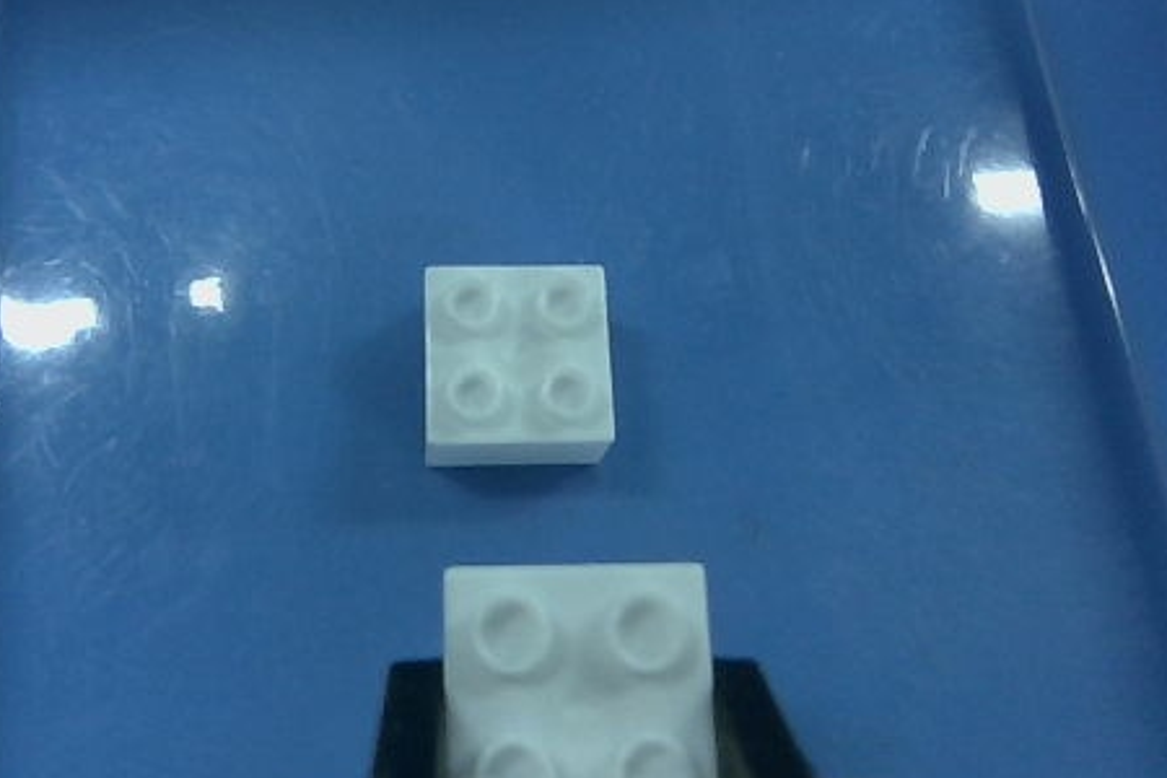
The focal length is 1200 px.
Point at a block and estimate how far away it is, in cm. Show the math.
Location: (579, 730)
Edges: (447, 709), (709, 705)
Apparent size = √((709 - 447)² + (709 - 705)²) = 262 px
Actual size ≈ 3.1 cm
Distance from the camera = focal length × actual size / apparent size = 1200 × 3.1 / 262 = 14.2 cm
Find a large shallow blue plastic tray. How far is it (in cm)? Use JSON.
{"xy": [805, 3], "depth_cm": 25.7}
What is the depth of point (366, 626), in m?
0.21
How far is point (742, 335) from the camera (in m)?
0.23
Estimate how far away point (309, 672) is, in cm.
20.5
